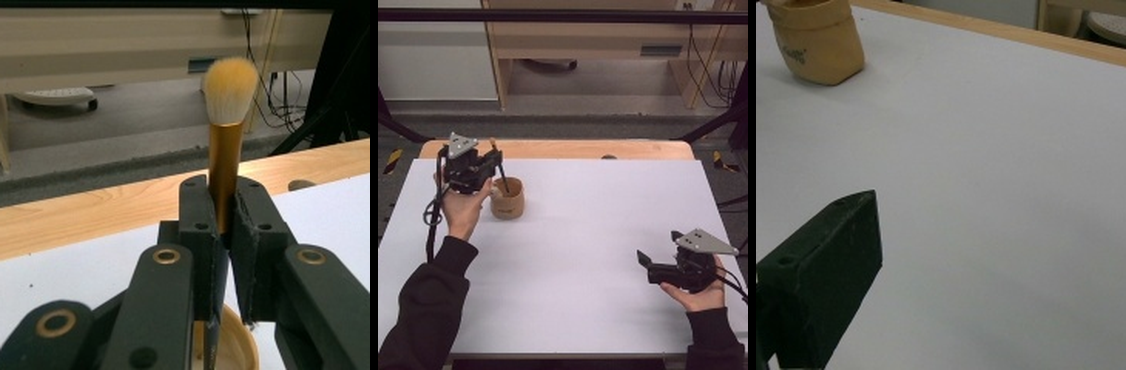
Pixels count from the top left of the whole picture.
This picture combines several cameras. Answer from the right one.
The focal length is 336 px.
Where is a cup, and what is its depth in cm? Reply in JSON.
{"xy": [818, 40], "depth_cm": 31.5}
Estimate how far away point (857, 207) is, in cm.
8.1
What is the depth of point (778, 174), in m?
0.26
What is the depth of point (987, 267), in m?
0.20
